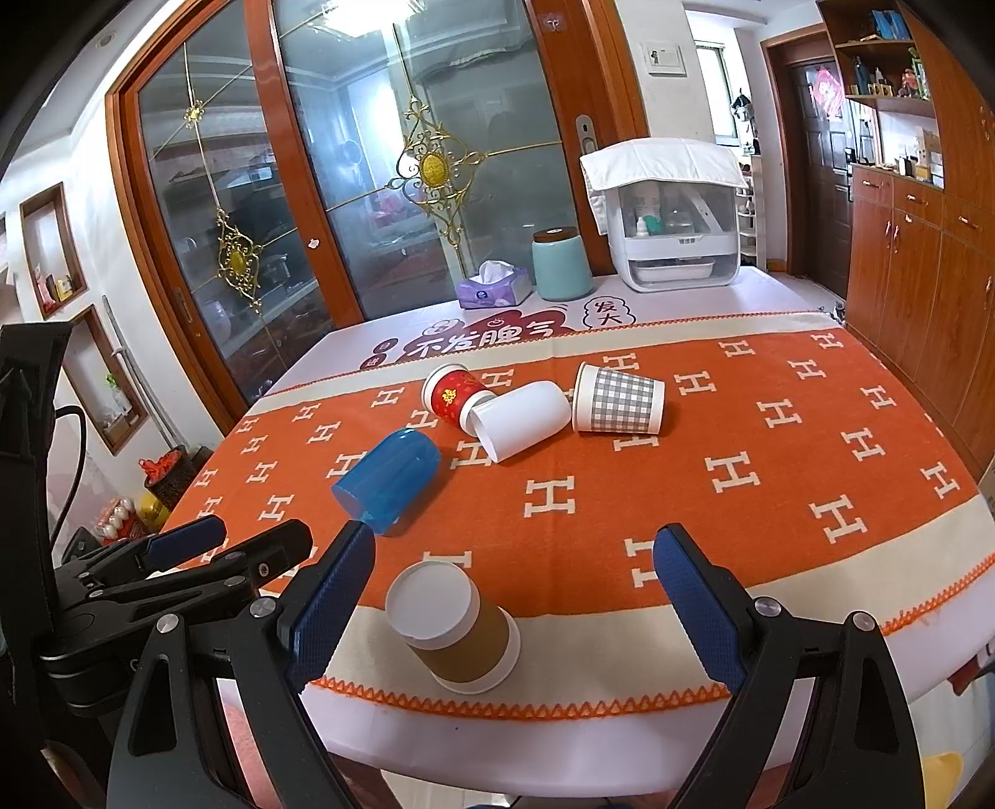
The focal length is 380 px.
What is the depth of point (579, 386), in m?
0.366
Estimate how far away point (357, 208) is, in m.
0.786
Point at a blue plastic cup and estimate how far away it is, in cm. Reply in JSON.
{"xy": [389, 482], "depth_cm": 34.4}
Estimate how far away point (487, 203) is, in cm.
79.1
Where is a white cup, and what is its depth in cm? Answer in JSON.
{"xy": [519, 420], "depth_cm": 37.7}
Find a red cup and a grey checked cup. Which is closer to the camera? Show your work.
Red cup: at (451, 394), depth ≈ 42.6 cm
Grey checked cup: at (615, 398), depth ≈ 35.7 cm
Depths: 35.7 < 42.6
Closer to the camera: grey checked cup
